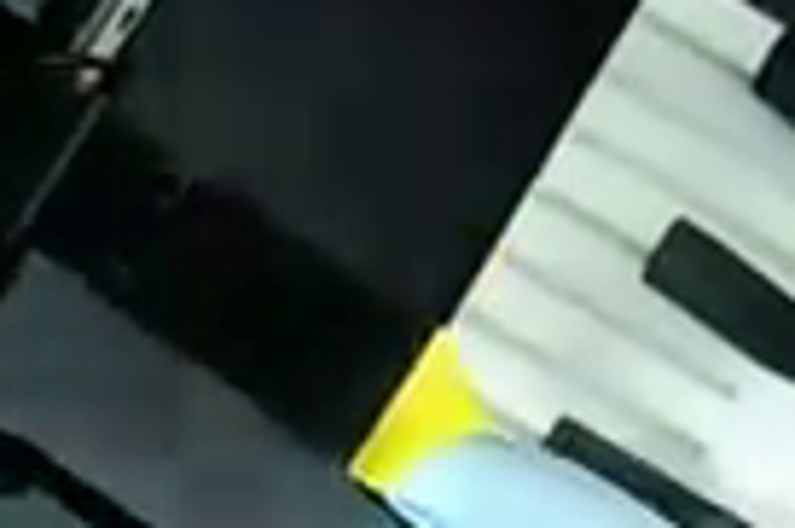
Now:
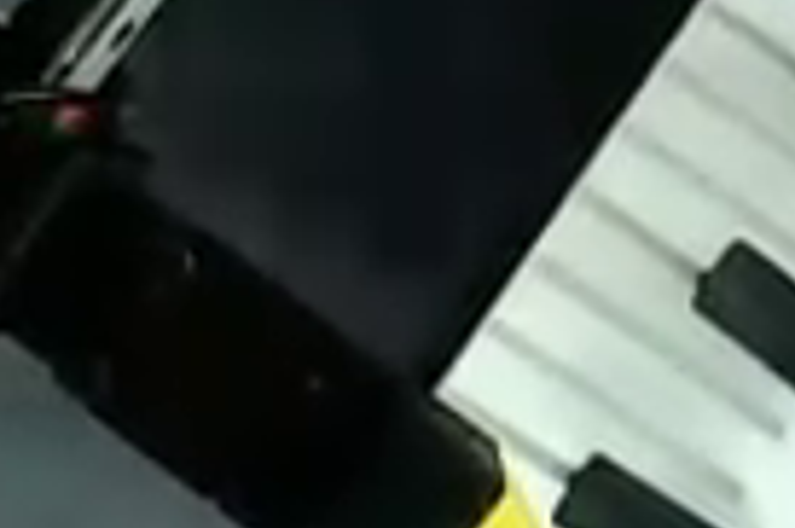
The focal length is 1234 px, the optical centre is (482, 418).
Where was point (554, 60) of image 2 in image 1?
[508, 74]
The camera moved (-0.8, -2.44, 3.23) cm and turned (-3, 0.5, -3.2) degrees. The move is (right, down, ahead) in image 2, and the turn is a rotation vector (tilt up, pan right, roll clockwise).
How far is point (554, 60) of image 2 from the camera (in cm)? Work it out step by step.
Match in image 1: (508, 74)
Lens distortion: too large to triangulate
Estimated depth: about 30.6 cm
